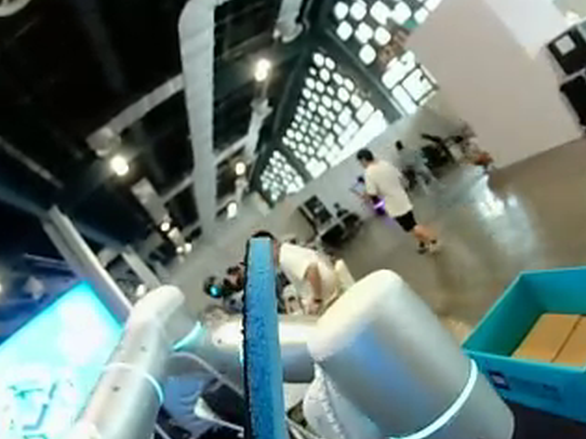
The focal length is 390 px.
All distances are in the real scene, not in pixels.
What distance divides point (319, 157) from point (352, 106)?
124.7cm

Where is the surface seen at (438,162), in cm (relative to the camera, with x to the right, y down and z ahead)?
(281.2, -121.0, 731.1)

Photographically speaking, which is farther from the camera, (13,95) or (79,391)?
(13,95)

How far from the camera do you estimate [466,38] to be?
17.001 ft

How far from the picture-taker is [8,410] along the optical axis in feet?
4.28

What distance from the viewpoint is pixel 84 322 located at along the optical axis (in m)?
1.67

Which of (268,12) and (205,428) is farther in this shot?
(268,12)

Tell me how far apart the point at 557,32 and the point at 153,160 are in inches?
280.71

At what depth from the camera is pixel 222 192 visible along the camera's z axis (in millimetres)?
7699

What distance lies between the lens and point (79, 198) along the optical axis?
585.8cm

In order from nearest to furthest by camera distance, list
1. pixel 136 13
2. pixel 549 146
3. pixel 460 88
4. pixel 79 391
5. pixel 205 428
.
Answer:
pixel 79 391
pixel 205 428
pixel 136 13
pixel 549 146
pixel 460 88

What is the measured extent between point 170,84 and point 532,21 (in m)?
5.62

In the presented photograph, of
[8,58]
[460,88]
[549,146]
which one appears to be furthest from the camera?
[460,88]

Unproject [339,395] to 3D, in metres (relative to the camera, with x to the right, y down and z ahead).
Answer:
(0.037, 0.132, 0.275)

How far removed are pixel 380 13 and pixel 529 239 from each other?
16.755 ft

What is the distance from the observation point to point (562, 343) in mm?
720

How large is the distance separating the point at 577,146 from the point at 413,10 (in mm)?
3448

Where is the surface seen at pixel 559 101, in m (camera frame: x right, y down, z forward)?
(3.802, -1.965, 4.598)

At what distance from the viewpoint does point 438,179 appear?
7376 mm

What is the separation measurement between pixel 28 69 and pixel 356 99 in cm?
575.3

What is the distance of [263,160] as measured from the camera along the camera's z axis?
7876mm

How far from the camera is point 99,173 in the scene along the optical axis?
609.6 cm

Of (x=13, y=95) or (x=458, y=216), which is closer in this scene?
(x=13, y=95)
